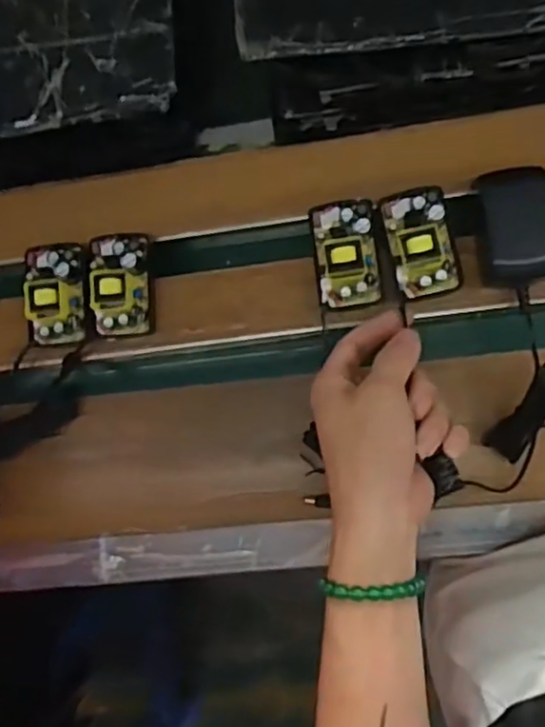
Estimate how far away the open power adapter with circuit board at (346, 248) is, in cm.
41.8
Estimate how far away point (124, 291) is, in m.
0.428
